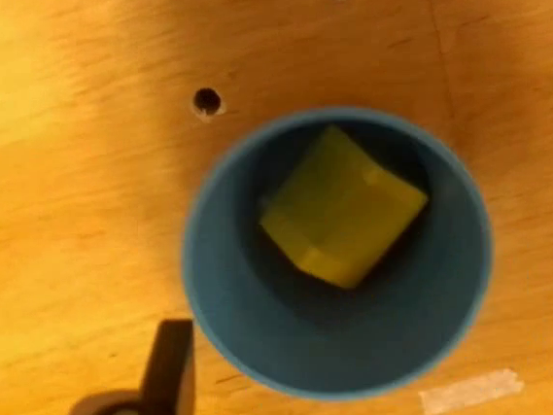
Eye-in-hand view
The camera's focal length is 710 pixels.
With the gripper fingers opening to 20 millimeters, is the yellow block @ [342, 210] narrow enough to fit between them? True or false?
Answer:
False
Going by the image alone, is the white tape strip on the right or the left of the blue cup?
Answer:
Right
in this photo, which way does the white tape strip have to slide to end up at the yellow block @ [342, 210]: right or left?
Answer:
Left
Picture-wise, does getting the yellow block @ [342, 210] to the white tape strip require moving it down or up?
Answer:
Down
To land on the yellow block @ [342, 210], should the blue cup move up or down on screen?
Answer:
Up
